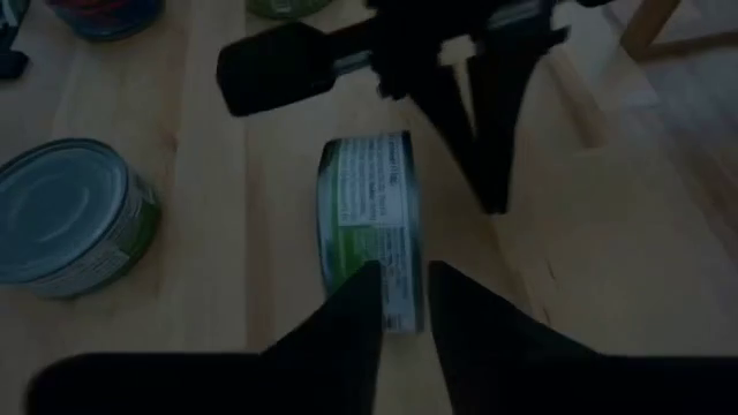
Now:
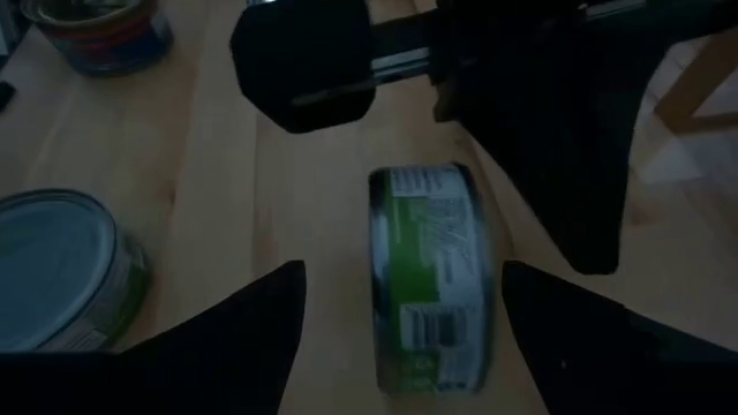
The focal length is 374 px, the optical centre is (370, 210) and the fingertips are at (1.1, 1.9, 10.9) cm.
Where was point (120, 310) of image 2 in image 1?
[137, 235]
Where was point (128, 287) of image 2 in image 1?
[142, 217]
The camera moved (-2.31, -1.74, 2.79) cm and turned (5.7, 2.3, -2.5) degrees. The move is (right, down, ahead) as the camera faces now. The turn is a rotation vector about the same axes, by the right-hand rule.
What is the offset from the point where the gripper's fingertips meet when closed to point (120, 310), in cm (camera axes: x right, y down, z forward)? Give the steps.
Match in image 1: (137, 235)
Lens distortion: small
With the camera's turn undone = (137, 235) rotated by (-5.7, -2.3, 2.5) degrees = (111, 263)
Shift in y = 263 - 310 = -47 px
Pixels from centre = 263 - 210 = 53 px
Depth = (focal length * move down - pixels from centre * move ahead) / shift = (374 * (-1.74) - 53 * 2.79) / (-47) = (-650.76 - 147.87) / (-47) = -798.63 / (-47) = 17.0 cm
Right of the camera = (x - centre x) * depth / focal length = (120 - 370) * 17.0 / 374 = -11.4 cm
Down from the camera = (y - centre y) * depth / focal length = (310 - 210) * 17.0 / 374 = 4.5 cm
Offset = (right, down, depth) - fingertips = (-11.4, 4.5, 17.0) - (1.1, 1.9, 10.9) = (-12.5, 2.6, 6.1) cm
Would the fingertips close on that exact spot? no
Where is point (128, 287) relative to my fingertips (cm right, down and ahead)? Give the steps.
Match in image 1: (142, 217)
Lens distortion: small
With the camera's turn undone = (142, 217) rotated by (-5.7, -2.3, 2.5) degrees = (119, 244)
Shift in y = 244 - 287 = -43 px
Pixels from centre = 244 - 210 = 34 px
Depth = (focal length * move down - pixels from centre * move ahead) / shift = (374 * (-1.74) - 34 * 2.79) / (-43) = (-650.76 - 94.86) / (-43) = -745.62 / (-43) = 17.3 cm
Right of the camera: about -11.4 cm
Down from the camera: about 3.6 cm
Offset = (right, down, depth) - fingertips = (-11.4, 3.6, 17.3) - (1.1, 1.9, 10.9) = (-12.5, 1.7, 6.4) cm
Would the fingertips close on that exact spot? no
